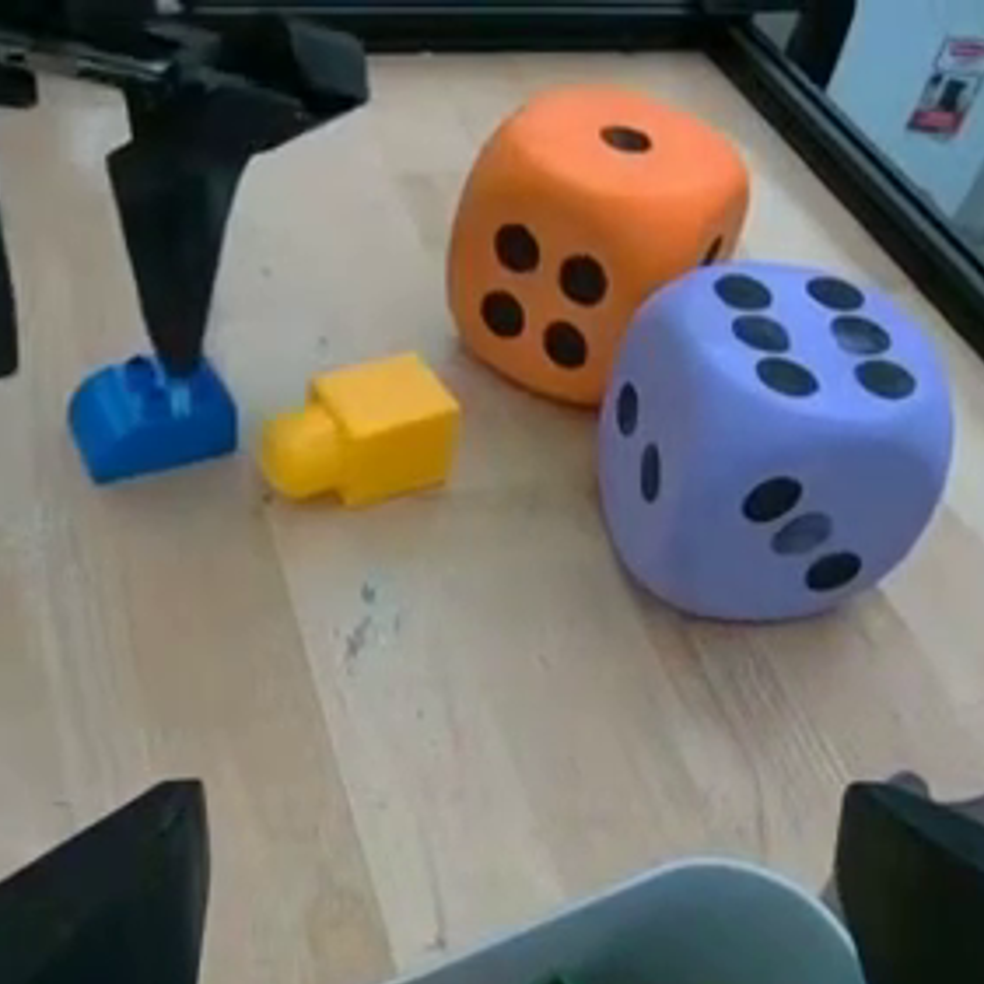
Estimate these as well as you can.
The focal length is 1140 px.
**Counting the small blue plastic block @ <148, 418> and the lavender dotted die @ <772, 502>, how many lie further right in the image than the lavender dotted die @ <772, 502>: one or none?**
None

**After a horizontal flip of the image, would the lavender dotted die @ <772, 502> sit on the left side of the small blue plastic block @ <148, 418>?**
Yes

